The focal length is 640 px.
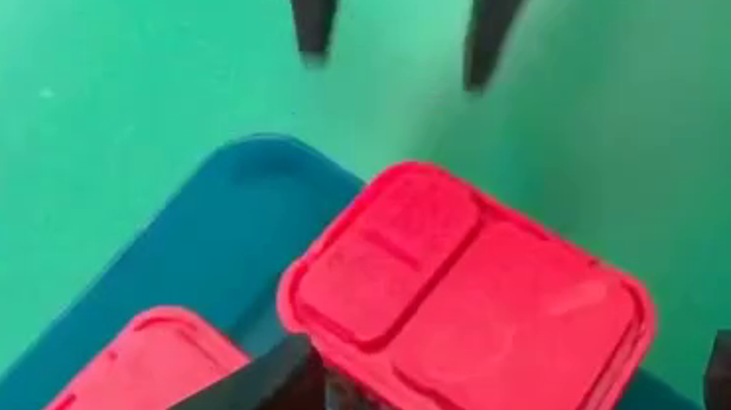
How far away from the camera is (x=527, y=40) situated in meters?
0.264

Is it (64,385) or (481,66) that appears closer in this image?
(481,66)

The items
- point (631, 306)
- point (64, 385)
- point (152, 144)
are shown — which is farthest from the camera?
point (152, 144)

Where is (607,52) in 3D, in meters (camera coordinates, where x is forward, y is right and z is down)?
(0.259, 0.101, -0.064)

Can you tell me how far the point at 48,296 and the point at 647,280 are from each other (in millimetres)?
213

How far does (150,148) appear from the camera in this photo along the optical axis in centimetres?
25.8

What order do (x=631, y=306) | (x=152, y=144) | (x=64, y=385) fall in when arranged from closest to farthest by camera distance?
(x=631, y=306)
(x=64, y=385)
(x=152, y=144)

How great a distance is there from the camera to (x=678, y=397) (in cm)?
20.2

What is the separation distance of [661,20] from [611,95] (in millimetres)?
45

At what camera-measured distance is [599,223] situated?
0.230 meters

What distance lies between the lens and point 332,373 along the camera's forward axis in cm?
12.4

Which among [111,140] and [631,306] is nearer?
[631,306]

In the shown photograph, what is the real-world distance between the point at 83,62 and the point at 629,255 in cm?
22.7

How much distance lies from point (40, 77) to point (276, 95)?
9.4 cm

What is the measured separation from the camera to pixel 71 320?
0.233 m

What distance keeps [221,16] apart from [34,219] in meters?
0.108

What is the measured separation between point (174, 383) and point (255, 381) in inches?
2.20

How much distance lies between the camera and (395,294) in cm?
12.4

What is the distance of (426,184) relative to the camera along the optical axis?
135 millimetres

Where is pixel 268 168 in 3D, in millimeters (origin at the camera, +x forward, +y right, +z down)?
(251, -35, -13)

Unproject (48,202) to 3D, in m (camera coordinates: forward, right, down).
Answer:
(0.252, -0.115, 0.000)

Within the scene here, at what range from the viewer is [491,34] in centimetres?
13.1

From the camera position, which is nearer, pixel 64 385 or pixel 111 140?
pixel 64 385
